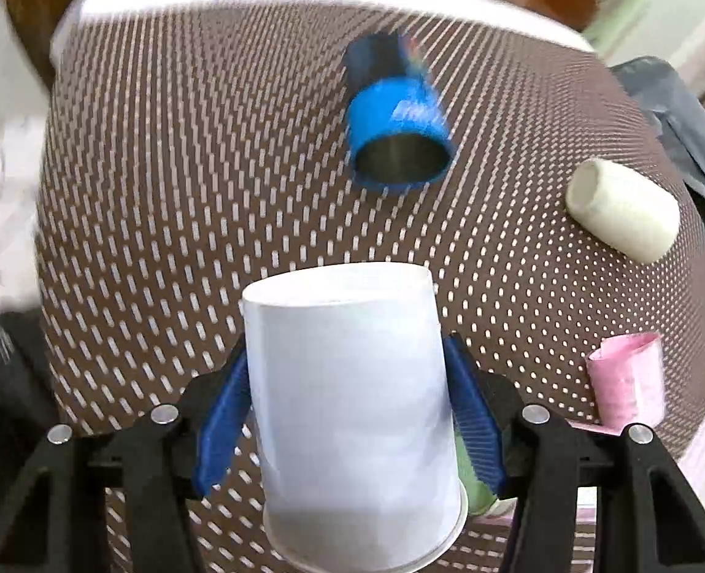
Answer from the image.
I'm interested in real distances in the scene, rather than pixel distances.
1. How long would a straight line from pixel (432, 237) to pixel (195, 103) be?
around 20 centimeters
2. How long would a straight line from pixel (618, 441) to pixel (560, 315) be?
around 22 centimeters
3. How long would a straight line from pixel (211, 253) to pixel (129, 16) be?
around 28 centimeters
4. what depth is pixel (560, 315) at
around 26 centimeters
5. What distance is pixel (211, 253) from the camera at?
around 20 centimeters
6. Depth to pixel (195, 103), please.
around 24 centimeters
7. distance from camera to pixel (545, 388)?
around 23 centimeters
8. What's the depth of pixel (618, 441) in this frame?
around 6 centimeters
